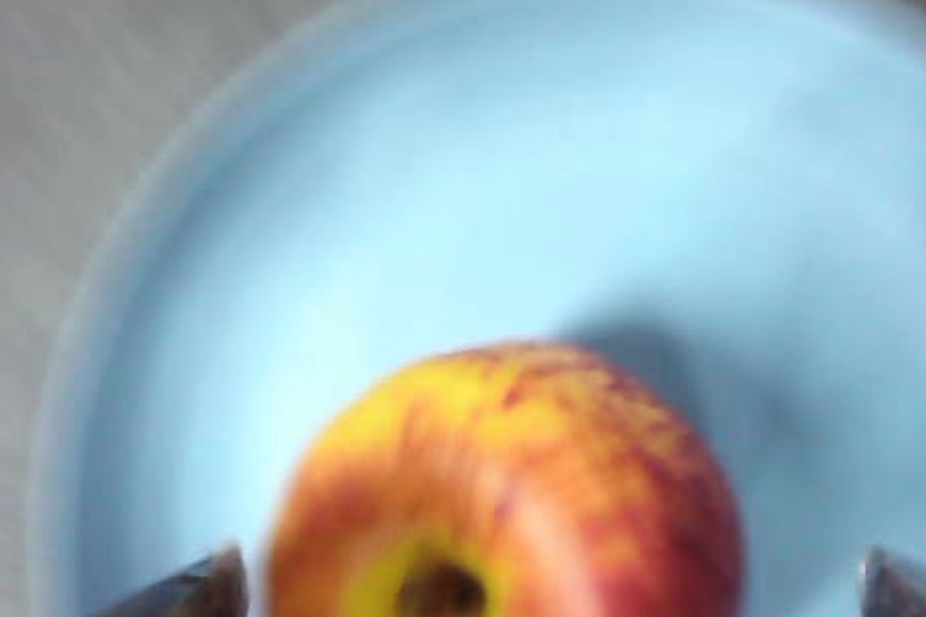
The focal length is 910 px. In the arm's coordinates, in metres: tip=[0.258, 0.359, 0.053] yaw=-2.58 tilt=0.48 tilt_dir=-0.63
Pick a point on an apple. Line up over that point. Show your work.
Apple: at (505, 569)
Going straight down, the gripper lands at: (558, 571)
Gap right in the picture ≈ -0.001 m
Gap up in the picture ≈ 0.003 m
Picture right, in the arm's axes = (cos(yaw), sin(yaw)) = (cos(-2.58), sin(-2.58)) = (-0.846, -0.533)
Picture up, in the arm's axes = (-sin(yaw), cos(yaw)) = (0.533, -0.846)
Move = gap right × picture right + gap up × picture up = -0.001 × (-0.846, -0.533) + 0.003 × (0.533, -0.846) = (0.002, -0.002) m
Goal = tip + move = (0.258, 0.359) + (0.002, -0.002) = (0.260, 0.357) m
Length of the move = √(0.002² + (-0.002)²) = 0.003 m
Lined up before the move (within 0.02 m)? 0.003 < 0.02, so yes
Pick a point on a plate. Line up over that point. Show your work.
Plate: at (697, 158)
Going straight down, the gripper lands at: (558, 571)
Gap right in the picture ≈ 0.019 m
Gap up in the picture ≈ 0.073 m
Picture right, in the arm's axes = (cos(yaw), sin(yaw)) = (cos(-2.58), sin(-2.58)) = (-0.846, -0.533)
Picture up, in the arm's axes = (-sin(yaw), cos(yaw)) = (0.533, -0.846)
Move = gap right × picture right + gap up × picture up = 0.019 × (-0.846, -0.533) + 0.073 × (0.533, -0.846) = (0.023, -0.072) m
Goal = tip + move = (0.258, 0.359) + (0.023, -0.072) = (0.281, 0.287) m
Length of the move = √(0.023² + (-0.072)²) = 0.076 m
Lined up before the move (within 0.02 m)? 0.076 ≥ 0.02, so no
